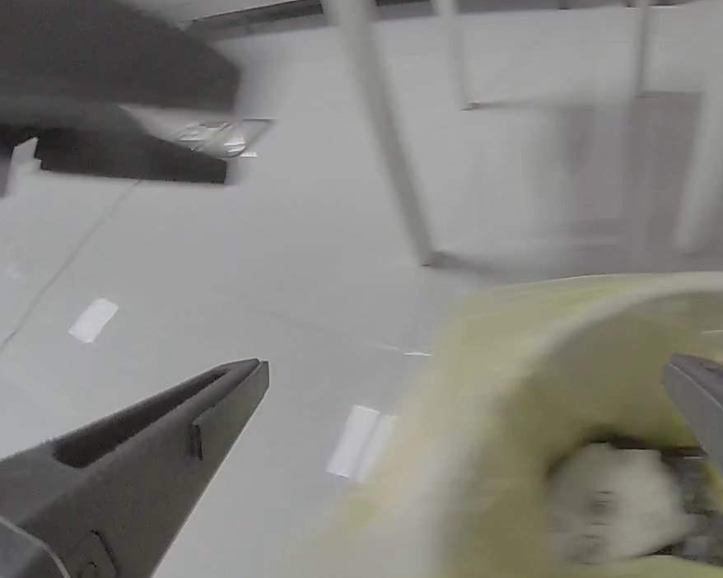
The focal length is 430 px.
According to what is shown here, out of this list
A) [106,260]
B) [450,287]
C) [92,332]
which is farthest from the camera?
[106,260]

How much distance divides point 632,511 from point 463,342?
0.169m

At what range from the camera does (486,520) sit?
0.547 ft

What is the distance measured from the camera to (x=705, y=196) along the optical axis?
1.124 ft

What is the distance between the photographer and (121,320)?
2.294 ft

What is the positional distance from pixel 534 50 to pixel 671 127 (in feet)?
1.361

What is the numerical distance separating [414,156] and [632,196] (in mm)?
369

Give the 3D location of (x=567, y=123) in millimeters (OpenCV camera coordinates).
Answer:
(345, -267, 625)

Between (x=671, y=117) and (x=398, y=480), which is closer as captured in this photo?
(x=398, y=480)

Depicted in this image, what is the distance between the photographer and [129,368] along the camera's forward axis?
629 millimetres

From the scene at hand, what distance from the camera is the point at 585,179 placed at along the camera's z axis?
0.543m

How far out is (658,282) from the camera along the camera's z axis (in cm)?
17.9

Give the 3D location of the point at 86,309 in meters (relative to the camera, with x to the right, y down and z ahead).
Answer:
(-0.495, 0.061, 0.748)

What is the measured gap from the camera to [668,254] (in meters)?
0.429

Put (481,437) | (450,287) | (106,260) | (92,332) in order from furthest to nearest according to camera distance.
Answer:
1. (106,260)
2. (92,332)
3. (450,287)
4. (481,437)

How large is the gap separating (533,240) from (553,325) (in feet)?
1.183

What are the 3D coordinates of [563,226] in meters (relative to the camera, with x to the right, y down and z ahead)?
(0.261, -0.073, 0.514)

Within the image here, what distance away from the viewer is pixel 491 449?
173 mm

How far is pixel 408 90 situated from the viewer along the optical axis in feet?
2.829

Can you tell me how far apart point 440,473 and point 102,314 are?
28.71 inches

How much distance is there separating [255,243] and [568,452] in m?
0.564

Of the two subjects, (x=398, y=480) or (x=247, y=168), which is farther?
(x=247, y=168)

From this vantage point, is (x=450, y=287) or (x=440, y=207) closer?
(x=450, y=287)
